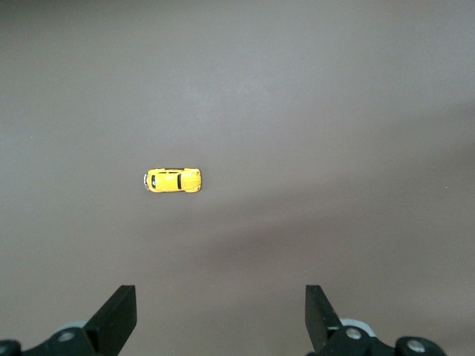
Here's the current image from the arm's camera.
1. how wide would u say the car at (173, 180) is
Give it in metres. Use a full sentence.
Side to side, the width of the car at (173, 180) is about 0.043 metres.
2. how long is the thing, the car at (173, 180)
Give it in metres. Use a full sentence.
At full length, the car at (173, 180) measures close to 0.111 metres.
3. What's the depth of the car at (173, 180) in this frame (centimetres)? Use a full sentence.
The car at (173, 180) has a depth from the camera of 54.8 centimetres.
